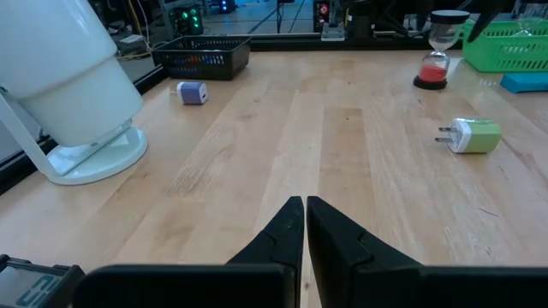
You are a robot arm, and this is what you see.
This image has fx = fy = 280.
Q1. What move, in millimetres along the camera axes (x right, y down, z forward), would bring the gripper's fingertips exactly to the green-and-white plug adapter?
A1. (172, -41, 142)

